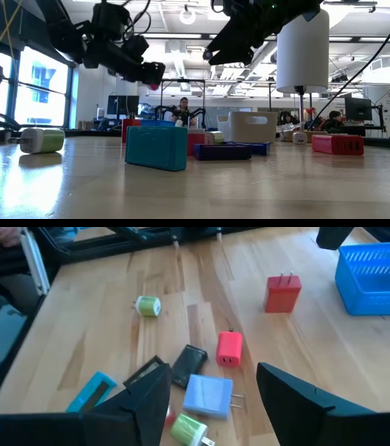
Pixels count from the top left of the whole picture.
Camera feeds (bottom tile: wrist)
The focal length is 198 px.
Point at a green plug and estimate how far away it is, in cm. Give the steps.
Pixel: (149, 305)
Edge pixels: (135, 305), (161, 307)
Size in pixels = sqrt((161 - 135)^2 + (307 - 305)^2) = 26 px
Physical size ≈ 4.6 cm
Distance from the camera = focal length * physical size / size in pixels = 198 * 4.6 / 26 = 35.0 cm
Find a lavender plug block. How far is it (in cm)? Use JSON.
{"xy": [208, 394], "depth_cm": 24.5}
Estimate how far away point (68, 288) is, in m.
0.449
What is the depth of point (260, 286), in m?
0.375
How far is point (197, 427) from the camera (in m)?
0.222
